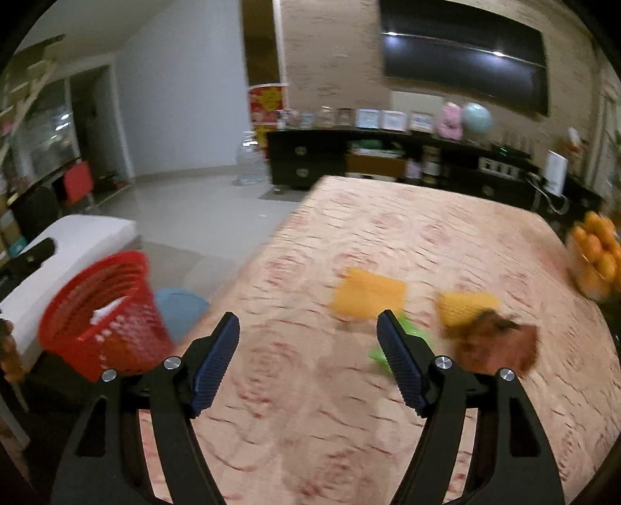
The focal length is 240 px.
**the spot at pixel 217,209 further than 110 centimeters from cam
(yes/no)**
Yes.

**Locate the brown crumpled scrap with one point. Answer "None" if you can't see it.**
501,344

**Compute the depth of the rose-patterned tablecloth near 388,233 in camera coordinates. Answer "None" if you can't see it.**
It's roughly 38.8 centimeters from the lens.

